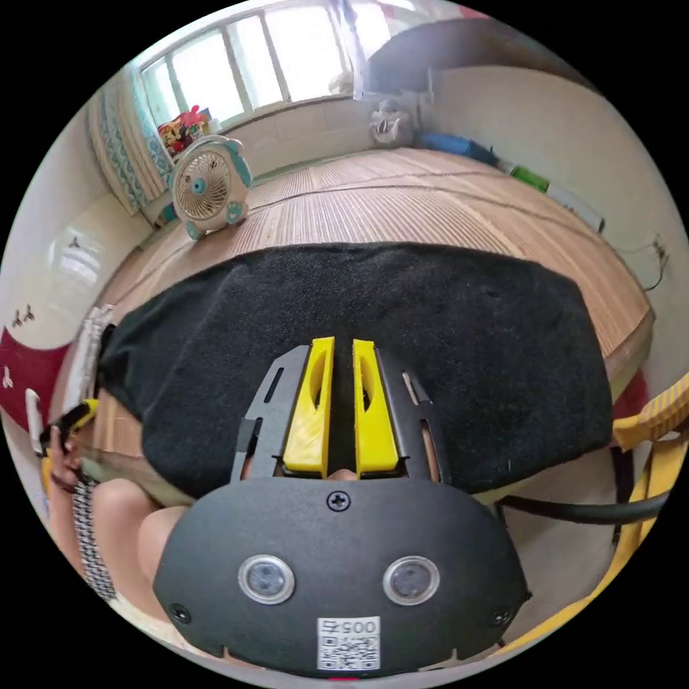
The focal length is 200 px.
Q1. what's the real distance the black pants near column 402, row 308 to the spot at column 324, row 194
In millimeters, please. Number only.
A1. 524

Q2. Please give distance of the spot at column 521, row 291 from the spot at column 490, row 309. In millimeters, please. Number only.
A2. 66

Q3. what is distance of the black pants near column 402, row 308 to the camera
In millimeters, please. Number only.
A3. 211

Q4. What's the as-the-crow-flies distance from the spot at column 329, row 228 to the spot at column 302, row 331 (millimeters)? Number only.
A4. 257

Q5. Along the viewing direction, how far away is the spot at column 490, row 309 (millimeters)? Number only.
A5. 190

